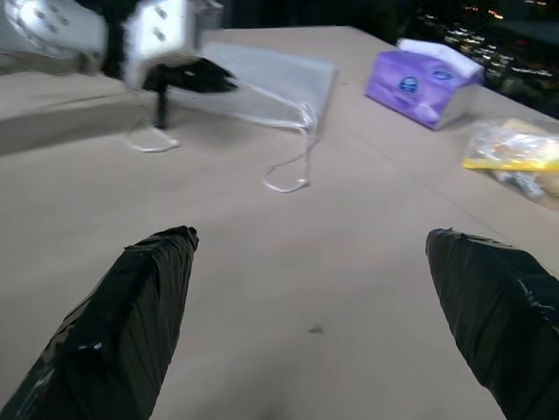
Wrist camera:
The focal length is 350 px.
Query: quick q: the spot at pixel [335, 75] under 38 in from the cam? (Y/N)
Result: Y
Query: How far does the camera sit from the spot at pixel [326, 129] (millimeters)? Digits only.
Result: 403
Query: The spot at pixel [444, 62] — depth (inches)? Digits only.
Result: 17.5
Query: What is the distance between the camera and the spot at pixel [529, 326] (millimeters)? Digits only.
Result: 60
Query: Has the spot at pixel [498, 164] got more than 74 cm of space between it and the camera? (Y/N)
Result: N
